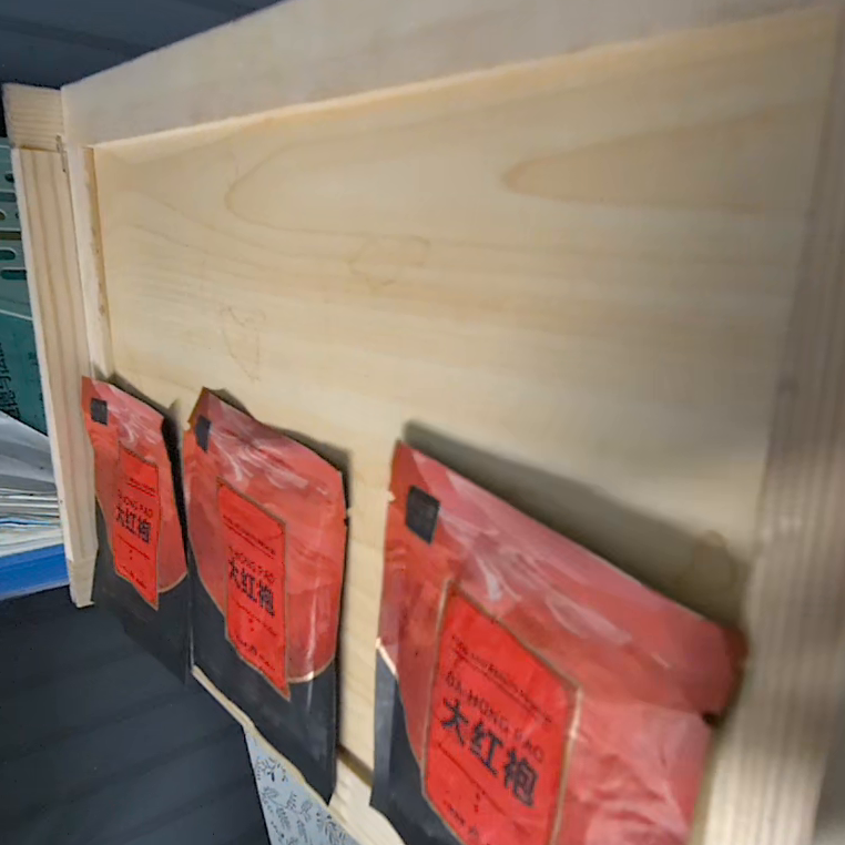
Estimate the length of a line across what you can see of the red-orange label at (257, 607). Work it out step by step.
Actual size ≈ 4.8 cm
Opposite edges: (250, 501), (262, 673)
Size in pixels = sqrt((262 - 250)^2 + (673 - 501)^2) = 172 px
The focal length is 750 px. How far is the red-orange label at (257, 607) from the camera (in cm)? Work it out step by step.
Depth = focal length * actual size / size in pixels = 750 * 4.8 / 172 = 20.9 cm
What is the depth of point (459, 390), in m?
0.14
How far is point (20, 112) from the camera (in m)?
0.25
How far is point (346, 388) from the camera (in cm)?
16.3
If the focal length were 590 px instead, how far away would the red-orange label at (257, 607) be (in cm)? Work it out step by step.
Depth = focal length * actual size / size in pixels = 590 * 4.8 / 172 = 16.5 cm
